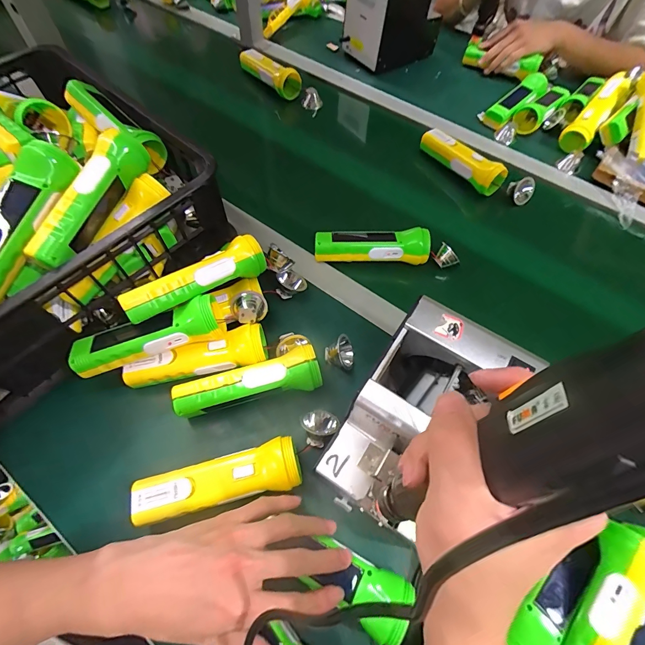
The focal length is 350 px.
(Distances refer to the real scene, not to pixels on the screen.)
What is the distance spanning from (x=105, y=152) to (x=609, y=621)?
638 mm

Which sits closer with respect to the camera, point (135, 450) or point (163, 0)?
point (135, 450)

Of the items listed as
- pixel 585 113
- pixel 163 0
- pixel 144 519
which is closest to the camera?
pixel 144 519

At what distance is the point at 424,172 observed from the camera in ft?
2.13

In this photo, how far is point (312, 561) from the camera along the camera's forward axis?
0.29 metres

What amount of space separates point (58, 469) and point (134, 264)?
0.800ft

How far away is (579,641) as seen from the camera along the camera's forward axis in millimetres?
284

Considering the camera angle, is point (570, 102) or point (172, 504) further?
point (570, 102)

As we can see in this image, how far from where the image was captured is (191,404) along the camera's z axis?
37.8 centimetres

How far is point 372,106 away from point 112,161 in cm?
65.2

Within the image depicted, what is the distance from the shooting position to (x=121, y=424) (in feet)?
1.35

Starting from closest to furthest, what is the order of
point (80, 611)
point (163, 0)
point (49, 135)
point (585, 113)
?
point (80, 611) → point (49, 135) → point (585, 113) → point (163, 0)

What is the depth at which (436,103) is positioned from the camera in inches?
33.21

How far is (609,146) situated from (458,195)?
0.29 metres

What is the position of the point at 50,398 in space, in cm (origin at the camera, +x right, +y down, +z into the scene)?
(-32.1, 9.0, 41.1)

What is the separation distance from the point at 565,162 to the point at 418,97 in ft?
1.25

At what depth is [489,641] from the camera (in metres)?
0.17

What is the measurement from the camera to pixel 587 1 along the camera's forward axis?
80.9 cm

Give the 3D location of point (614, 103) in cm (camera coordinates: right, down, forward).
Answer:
(55.2, -41.4, 65.7)

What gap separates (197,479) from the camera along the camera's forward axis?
1.134 ft

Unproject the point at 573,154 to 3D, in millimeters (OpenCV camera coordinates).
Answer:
(463, -311, 641)

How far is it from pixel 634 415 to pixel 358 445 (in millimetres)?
238

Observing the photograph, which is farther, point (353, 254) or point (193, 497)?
point (353, 254)
